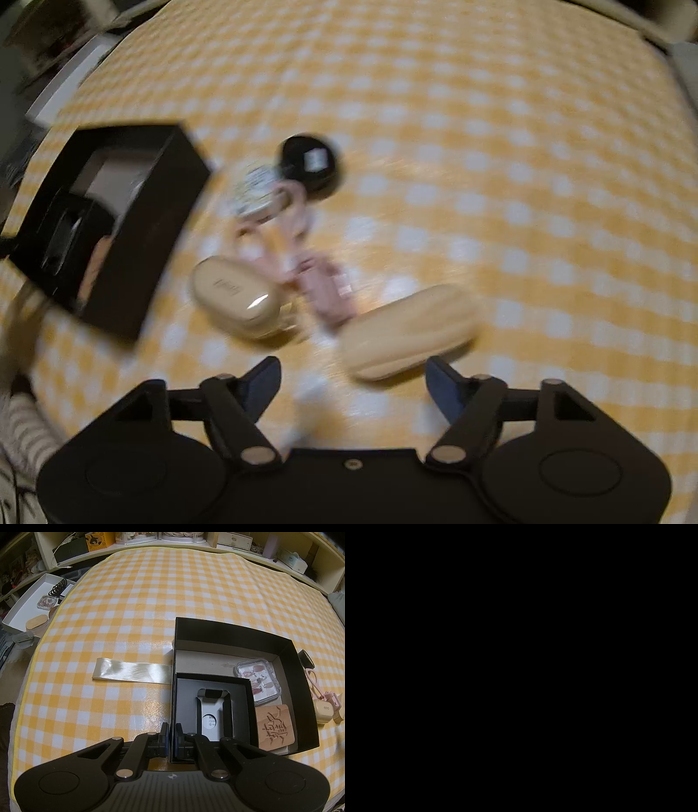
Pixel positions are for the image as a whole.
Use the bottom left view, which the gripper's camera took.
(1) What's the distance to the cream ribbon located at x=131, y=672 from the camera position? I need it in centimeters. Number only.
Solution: 23.4
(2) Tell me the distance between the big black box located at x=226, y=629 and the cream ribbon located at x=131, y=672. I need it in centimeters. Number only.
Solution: 15.3
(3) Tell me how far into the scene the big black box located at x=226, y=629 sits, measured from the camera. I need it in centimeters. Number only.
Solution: 21.1
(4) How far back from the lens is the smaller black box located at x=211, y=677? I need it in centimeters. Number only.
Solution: 19.7
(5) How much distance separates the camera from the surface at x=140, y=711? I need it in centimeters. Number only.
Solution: 21.6
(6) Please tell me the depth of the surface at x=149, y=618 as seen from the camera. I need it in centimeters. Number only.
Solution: 27.6
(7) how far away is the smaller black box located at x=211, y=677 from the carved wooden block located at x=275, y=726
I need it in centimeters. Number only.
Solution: 12.0
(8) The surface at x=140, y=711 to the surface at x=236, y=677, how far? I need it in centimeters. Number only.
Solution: 13.4
